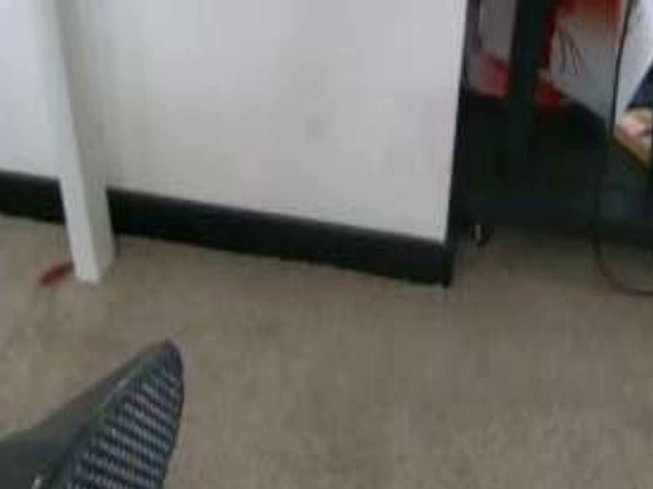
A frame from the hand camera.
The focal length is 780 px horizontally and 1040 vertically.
Depth-wise, the black cart @ (607, 184) or the surface at (378, 70): which comes first?
the surface at (378, 70)
I want to know how far the surface at (636, 67) is from the camera. (in meters)
about 1.03 m
What is the distance between the camera and the surface at (193, 126) (meters)?
about 0.98 m
Find the distance between the surface at (423, 191) and the camera. (in meters)
about 0.96 m
camera to the surface at (510, 359) distance pls
(in meters)
about 0.91 m
Compute the depth of the surface at (482, 335) in camera coordinates. (in meters)
about 0.93 m
Range to the surface at (170, 59) (meters)?
about 0.94 m
